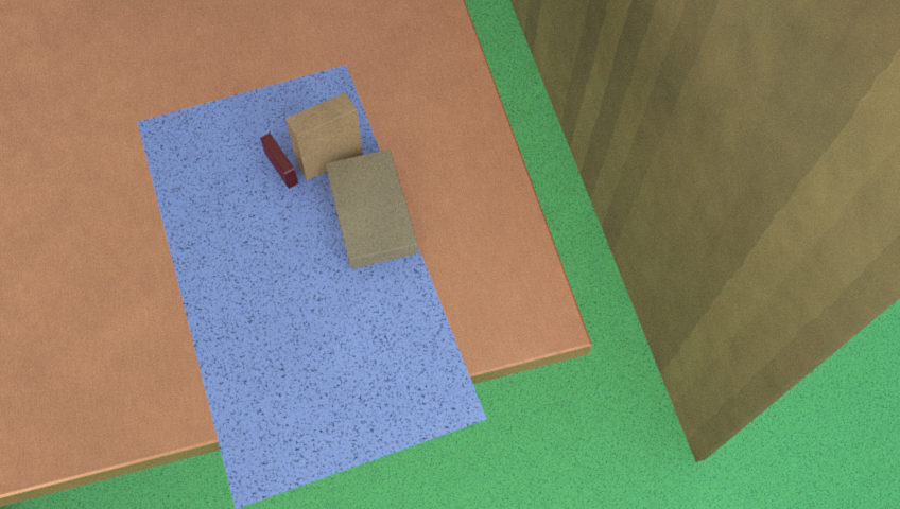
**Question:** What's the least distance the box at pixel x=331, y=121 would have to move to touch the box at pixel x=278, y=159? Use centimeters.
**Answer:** approx. 1 cm

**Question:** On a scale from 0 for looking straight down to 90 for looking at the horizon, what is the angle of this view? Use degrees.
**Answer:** approx. 27 deg

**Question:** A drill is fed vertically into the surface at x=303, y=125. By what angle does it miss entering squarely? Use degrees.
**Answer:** approx. 1 deg

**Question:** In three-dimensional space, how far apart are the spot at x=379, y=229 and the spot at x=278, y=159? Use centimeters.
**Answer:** approx. 13 cm

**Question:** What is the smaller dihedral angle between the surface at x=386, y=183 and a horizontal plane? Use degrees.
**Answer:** approx. 0 deg

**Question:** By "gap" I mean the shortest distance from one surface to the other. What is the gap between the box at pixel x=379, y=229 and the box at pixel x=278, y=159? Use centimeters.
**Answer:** approx. 3 cm

